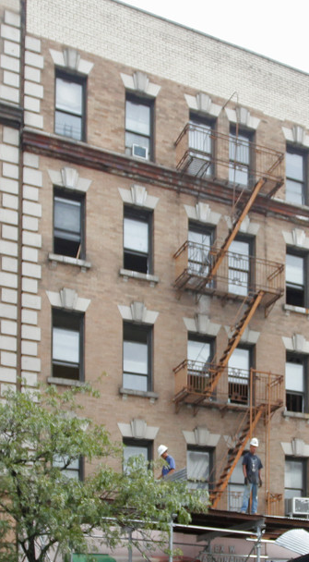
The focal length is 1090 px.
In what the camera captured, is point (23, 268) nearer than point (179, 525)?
No

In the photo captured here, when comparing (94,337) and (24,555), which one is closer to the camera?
(24,555)

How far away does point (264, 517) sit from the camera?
22.7 m

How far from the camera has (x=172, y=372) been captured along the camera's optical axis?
27790 mm

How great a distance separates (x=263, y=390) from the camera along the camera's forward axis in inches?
1148

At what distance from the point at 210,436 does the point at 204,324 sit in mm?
2931

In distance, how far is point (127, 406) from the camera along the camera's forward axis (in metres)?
26.9

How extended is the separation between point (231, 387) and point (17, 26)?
423 inches

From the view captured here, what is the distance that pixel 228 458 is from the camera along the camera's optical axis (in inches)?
1109

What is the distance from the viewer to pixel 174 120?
29523mm

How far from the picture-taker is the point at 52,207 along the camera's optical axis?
26.9m

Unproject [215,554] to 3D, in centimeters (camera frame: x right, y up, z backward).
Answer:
(146, -654, -2583)

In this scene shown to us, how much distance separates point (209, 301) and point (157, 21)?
7730 mm

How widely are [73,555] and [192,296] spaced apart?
32.8ft

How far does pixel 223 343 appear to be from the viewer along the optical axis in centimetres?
2874

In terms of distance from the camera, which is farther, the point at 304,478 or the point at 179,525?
the point at 304,478

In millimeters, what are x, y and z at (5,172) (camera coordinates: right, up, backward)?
(-3561, 2596, -26332)

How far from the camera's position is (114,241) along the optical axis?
27.7 m

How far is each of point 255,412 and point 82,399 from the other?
16.5 feet

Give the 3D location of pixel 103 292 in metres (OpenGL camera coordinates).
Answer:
(-1.26, -0.29, -27.15)

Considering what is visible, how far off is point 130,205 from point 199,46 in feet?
17.7
